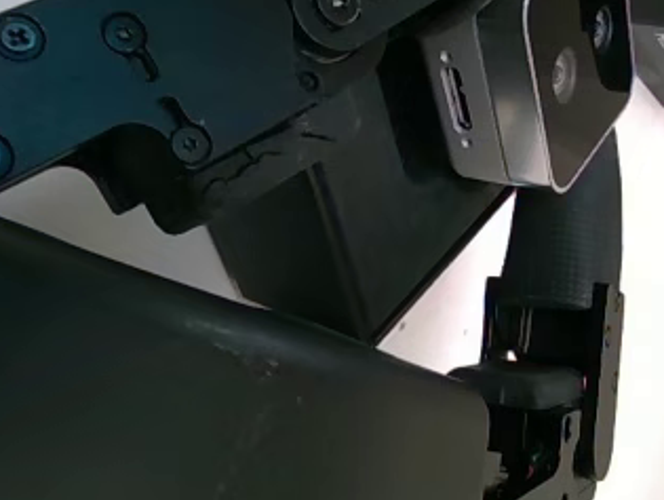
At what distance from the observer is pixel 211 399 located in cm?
6.9

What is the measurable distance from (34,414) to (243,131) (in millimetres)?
34

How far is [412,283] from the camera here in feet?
0.537

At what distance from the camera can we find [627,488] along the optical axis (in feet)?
1.456

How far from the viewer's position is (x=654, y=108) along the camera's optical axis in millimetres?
340

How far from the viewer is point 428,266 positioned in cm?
16.7

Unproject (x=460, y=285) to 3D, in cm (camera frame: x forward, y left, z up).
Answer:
(25.9, -4.1, -1.1)

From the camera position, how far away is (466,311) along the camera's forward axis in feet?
0.870

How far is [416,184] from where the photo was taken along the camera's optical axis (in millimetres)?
157

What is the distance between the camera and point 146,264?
0.547 feet

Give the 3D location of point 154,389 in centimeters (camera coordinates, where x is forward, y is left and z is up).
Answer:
(6.5, 1.3, -1.0)

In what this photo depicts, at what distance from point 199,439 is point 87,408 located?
10 mm

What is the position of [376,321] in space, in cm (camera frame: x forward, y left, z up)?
(15.9, -0.9, -1.3)

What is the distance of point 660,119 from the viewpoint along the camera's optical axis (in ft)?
1.140

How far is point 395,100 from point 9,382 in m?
0.098
